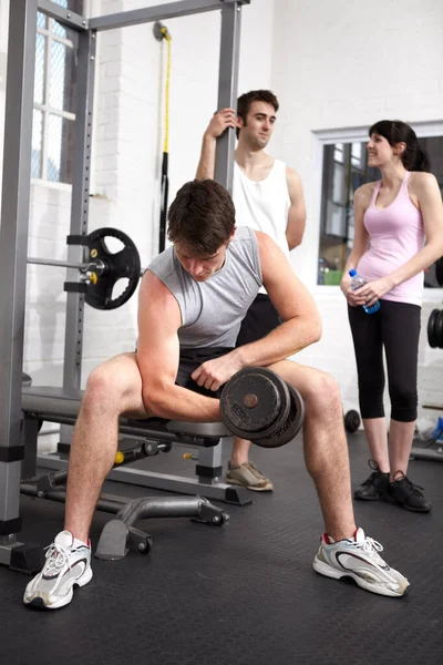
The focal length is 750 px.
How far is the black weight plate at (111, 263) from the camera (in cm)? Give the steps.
Edge pixels: (110, 227), (110, 310)
Actual span: about 32.6 cm
Span in pixels = 310 - 227 = 83 px
Distance = focal length * actual span / span in pixels = 750 * 32.6 / 83 = 294.6 cm
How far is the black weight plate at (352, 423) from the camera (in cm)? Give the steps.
Edge pixels: (352, 409), (352, 434)
Actual span: about 14.6 cm
Span in pixels = 434 - 409 = 25 px
Distance = focal length * actual span / span in pixels = 750 * 14.6 / 25 = 438.0 cm
